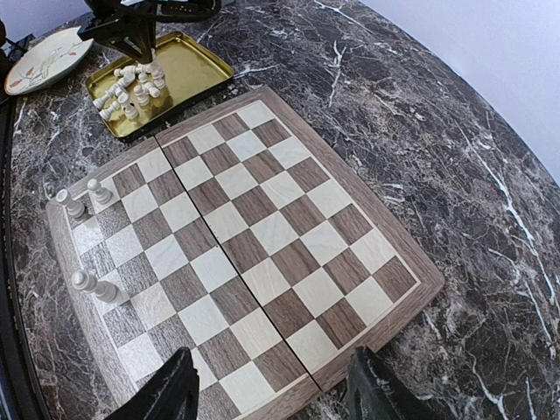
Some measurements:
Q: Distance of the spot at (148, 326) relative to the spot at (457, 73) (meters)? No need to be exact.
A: 0.60 m
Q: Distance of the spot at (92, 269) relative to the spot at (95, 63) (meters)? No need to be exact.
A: 0.38 m
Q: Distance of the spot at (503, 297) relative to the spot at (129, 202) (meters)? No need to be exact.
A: 0.39 m
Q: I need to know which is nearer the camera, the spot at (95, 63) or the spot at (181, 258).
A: the spot at (181, 258)
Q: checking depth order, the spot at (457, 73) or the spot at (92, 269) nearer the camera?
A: the spot at (92, 269)
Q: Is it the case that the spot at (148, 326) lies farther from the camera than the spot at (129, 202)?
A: no
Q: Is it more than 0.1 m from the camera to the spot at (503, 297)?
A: yes
